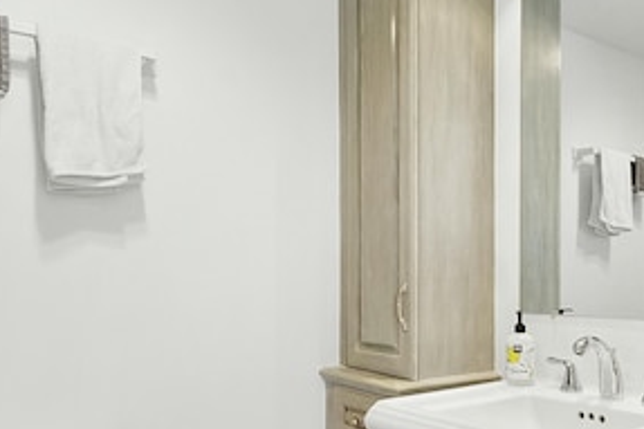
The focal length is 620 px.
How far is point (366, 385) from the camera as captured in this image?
180 cm

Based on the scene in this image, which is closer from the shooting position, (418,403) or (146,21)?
(418,403)

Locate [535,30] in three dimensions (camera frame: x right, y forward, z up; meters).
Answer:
(0.66, 1.92, 0.55)

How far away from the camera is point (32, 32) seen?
1744 millimetres

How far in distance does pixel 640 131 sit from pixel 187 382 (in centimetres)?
146

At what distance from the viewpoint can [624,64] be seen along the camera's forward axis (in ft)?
5.59

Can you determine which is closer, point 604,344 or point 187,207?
point 604,344

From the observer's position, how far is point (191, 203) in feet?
6.36

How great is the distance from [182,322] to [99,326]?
23 centimetres

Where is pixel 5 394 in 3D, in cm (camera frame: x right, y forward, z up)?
(-79, 165, -47)

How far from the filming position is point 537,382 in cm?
172

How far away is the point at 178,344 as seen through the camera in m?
1.87

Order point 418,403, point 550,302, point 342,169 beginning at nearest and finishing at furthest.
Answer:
point 418,403 → point 550,302 → point 342,169

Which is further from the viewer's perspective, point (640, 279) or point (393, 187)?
point (393, 187)

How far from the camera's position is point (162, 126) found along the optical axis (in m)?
1.92

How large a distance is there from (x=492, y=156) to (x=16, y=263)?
1387mm

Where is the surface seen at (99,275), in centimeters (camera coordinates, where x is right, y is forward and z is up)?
(-60, 179, -18)

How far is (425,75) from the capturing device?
186 centimetres

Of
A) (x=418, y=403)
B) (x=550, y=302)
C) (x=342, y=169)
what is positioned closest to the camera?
(x=418, y=403)

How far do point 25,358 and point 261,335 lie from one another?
649 mm

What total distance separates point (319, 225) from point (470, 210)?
521 mm

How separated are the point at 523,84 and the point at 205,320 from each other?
3.95 ft

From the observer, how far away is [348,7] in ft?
7.19
